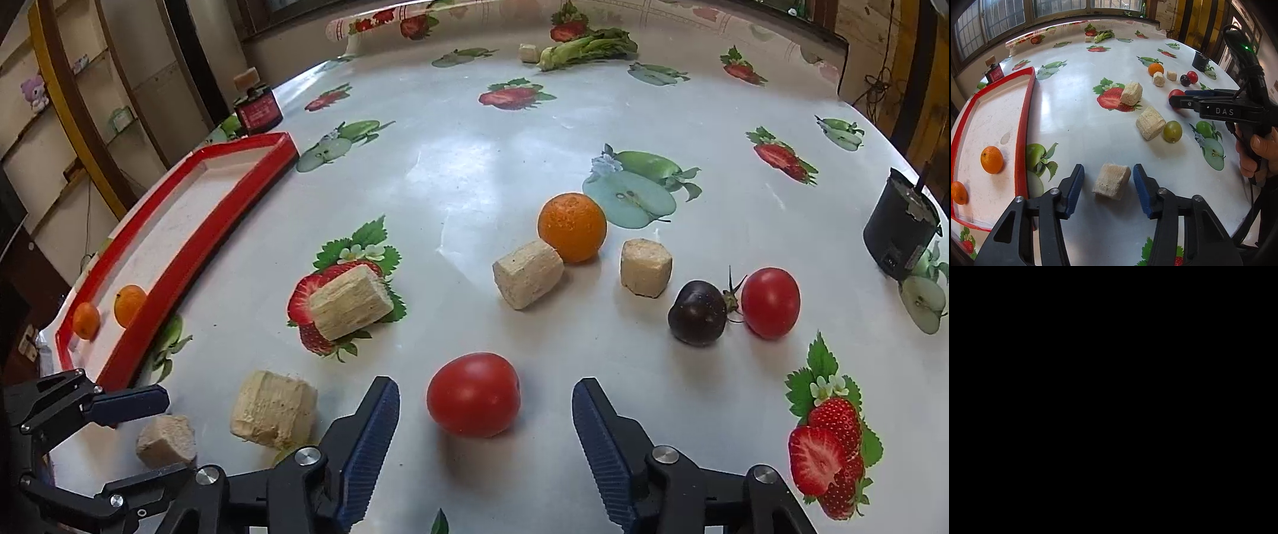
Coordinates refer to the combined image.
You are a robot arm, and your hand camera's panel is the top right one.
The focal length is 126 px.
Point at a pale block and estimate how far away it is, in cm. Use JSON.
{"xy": [1111, 181], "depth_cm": 9.7}
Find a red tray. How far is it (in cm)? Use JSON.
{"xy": [1023, 114], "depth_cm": 13.7}
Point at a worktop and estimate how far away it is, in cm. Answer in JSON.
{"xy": [1078, 114], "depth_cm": 17.2}
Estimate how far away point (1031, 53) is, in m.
0.37
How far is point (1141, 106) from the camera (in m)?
0.19
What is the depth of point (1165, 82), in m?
0.23
